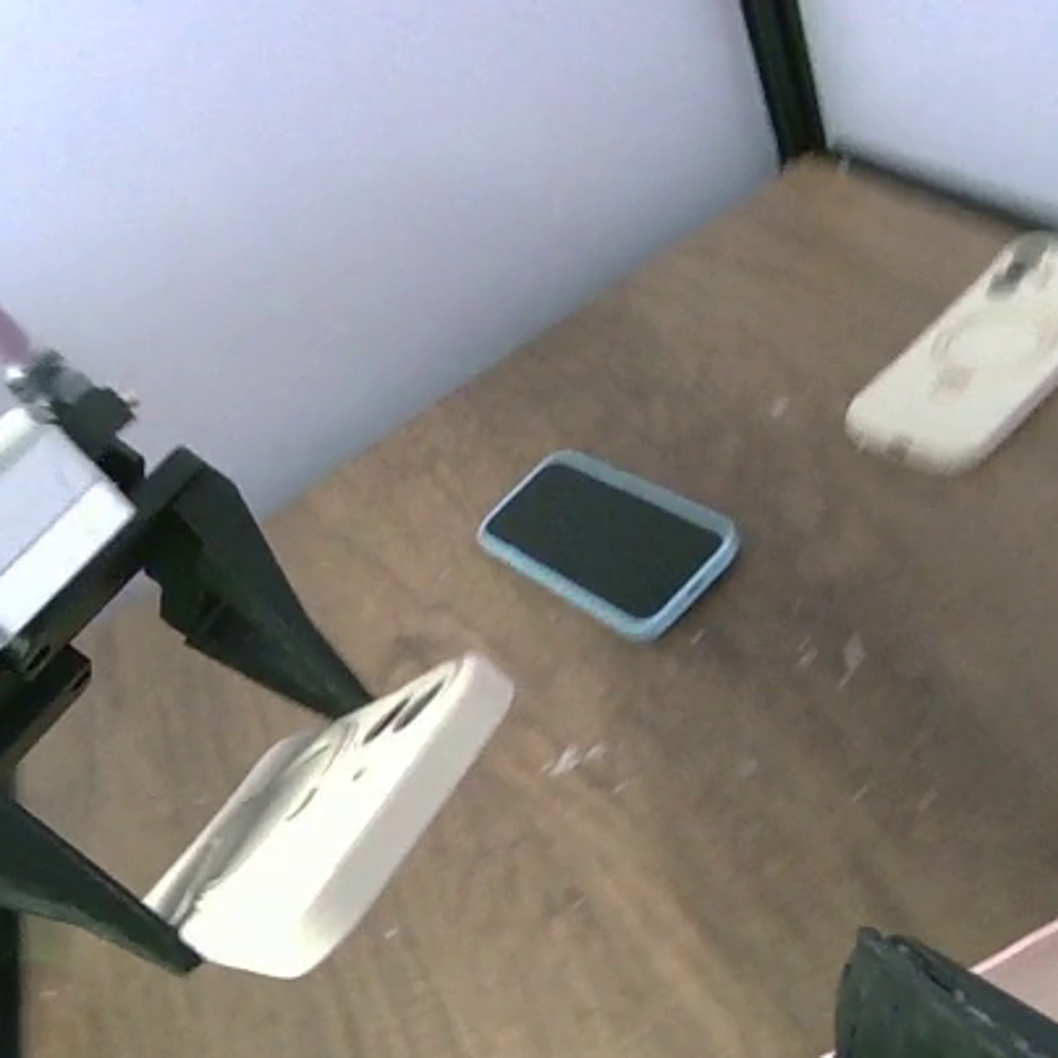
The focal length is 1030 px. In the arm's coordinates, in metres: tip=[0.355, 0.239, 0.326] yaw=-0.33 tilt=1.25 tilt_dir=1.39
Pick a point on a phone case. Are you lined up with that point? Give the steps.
Phone case: at (640, 629)
Where the gripper would land if it went straight down: below the picture
Offset right in the picture ≈ -0.013 m
Offset up in the picture ≈ 0.320 m
Picture right, in the arm's axes = (cos(yaw), sin(yaw)) = (cos(-0.33), sin(-0.33)) = (0.946, -0.324)
Picture up, in the arm's axes = (-sin(yaw), cos(yaw)) = (0.324, 0.946)
Move = offset right × picture right + offset up × picture up = -0.013 × (0.946, -0.324) + 0.320 × (0.324, 0.946) = (0.091, 0.307) m
Goal = tip + move = (0.355, 0.239) + (0.091, 0.307) = (0.446, 0.546) m
Length of the move = √(0.091² + 0.307²) = 0.320 m
Lined up (within 0.02 m)? 0.320 ≥ 0.02, so no
